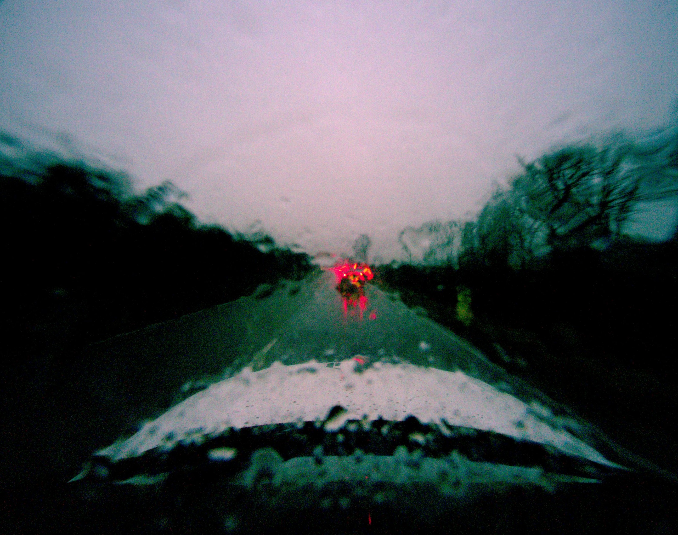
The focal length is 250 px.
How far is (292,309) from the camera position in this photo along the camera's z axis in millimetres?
9766

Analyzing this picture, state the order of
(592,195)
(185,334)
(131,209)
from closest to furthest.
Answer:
(185,334) < (131,209) < (592,195)

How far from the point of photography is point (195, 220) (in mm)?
17515

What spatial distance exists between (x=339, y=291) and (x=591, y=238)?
26.4 m

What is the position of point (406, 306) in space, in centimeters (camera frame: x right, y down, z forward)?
(236, 152, 955)

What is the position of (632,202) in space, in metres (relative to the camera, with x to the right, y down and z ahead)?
(27.99, -6.08, 24.60)

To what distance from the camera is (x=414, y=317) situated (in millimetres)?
7772

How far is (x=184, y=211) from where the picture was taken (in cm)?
1904

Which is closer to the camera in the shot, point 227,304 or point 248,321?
point 248,321

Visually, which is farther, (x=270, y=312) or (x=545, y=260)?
(x=545, y=260)

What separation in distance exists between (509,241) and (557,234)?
21480 mm

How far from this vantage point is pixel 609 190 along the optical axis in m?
23.2

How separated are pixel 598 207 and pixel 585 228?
4515mm

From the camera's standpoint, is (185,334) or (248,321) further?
(248,321)

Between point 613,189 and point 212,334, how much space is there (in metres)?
33.5

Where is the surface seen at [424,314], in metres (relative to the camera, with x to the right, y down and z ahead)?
(2.57, 1.54, 8.06)

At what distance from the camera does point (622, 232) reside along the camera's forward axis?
24.7m

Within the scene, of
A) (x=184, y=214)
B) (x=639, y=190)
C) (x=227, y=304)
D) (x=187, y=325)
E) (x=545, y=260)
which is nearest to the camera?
(x=187, y=325)

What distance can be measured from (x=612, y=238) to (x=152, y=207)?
40.2 metres

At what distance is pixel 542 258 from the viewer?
19.2 meters

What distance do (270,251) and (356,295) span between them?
75.1 ft

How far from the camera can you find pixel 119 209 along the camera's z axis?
12.3m

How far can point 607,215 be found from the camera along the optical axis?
23.4 metres
